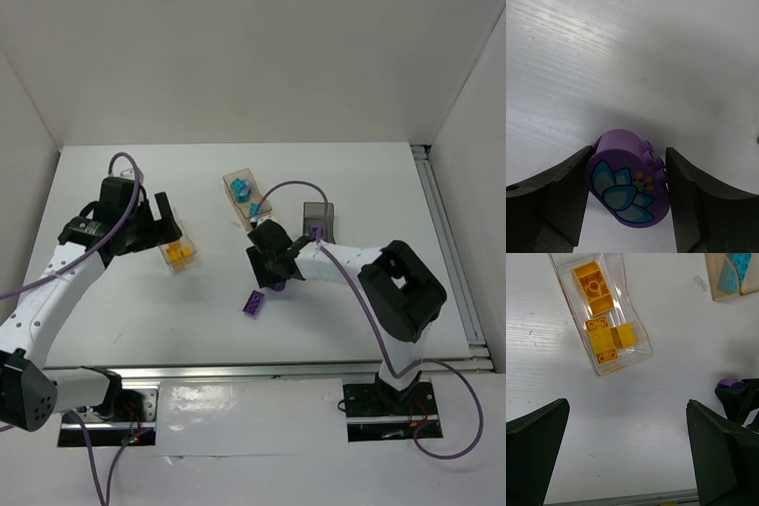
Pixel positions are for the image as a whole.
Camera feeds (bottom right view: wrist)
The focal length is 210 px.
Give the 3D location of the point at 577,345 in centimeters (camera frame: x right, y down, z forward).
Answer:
(-8.0, -5.1, 30.4)

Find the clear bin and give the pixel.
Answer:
(639,332)

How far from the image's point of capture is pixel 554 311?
0.287 m

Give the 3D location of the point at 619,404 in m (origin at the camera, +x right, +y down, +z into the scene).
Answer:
(-0.021, 0.040, 0.337)

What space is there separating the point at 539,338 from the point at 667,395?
22.2 centimetres

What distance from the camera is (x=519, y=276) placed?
0.880ft

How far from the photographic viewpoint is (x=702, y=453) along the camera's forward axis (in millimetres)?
106

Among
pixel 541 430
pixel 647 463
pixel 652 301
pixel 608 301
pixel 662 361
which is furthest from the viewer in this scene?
pixel 647 463

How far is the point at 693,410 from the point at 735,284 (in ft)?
0.979

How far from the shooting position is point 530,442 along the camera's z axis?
0.324ft

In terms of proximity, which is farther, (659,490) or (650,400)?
(659,490)

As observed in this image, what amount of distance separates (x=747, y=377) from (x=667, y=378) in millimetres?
170

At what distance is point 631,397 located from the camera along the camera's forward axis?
0.342m

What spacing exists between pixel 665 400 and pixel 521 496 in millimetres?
289

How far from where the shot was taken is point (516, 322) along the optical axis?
0.905 feet

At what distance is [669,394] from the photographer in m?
0.360

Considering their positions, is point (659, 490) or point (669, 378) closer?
point (669, 378)

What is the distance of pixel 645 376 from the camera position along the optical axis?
342 mm
